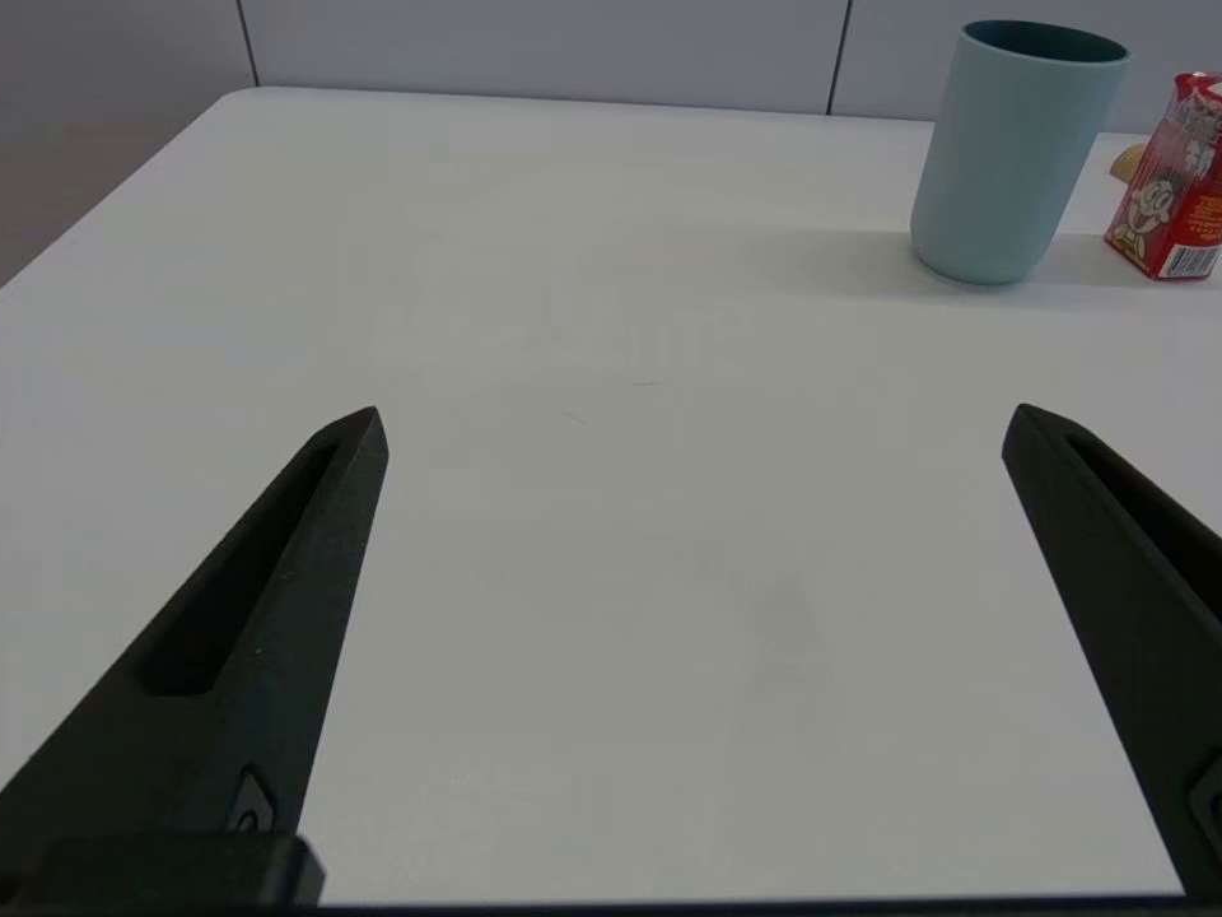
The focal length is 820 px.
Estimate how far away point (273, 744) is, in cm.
7.8
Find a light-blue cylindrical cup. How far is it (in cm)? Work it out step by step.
Position in the image: (1036, 71)
Edge pixels: (935, 130), (1078, 171)
Apparent span = √((1078 − 935)² + (171 − 130)²) = 149 px
True span ≈ 6.5 cm
Depth = focal length × true span / apparent span = 820 × 6.5 / 149 = 35.8 cm
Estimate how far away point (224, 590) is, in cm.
8.5
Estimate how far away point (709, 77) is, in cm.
57.3
